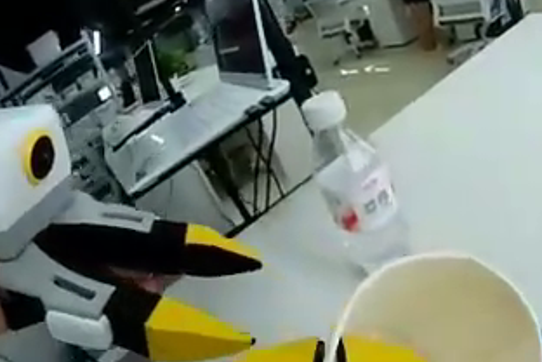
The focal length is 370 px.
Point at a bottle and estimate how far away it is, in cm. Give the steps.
Pixel: (355, 188)
Edges: (320, 192), (385, 164)
Apparent size = √((385 − 320)² + (192 − 164)²) = 71 px
Physical size ≈ 5.8 cm
Depth = focal length × physical size ÷ apparent size = 370 × 5.8 ÷ 71 = 30.2 cm
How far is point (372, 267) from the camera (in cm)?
33.3
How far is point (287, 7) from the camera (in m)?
4.875
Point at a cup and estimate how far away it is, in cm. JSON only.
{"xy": [461, 331], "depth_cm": 11.5}
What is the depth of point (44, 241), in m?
0.156
